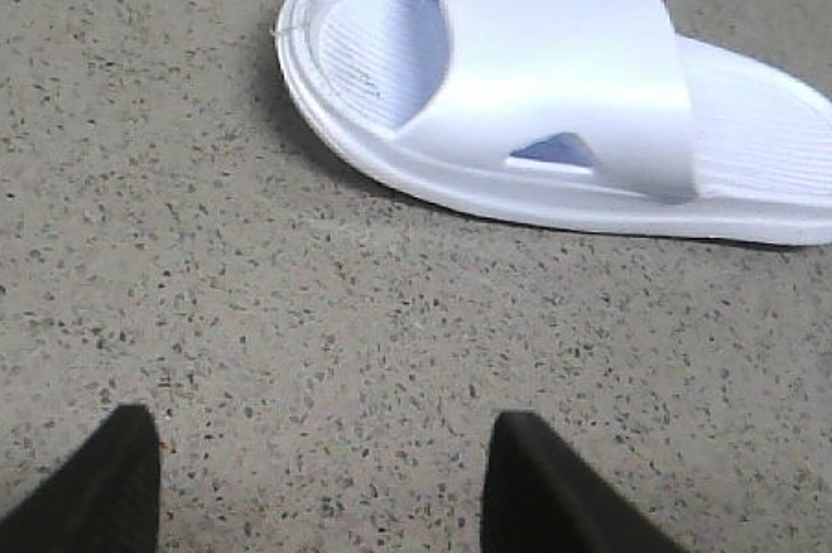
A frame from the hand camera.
approach-axis distance from the jaw tips to the slipper at pixel (x=537, y=94): 167 mm
left-right and up-down from the gripper axis to the slipper at pixel (x=537, y=94): 64 mm to the right, 10 mm up
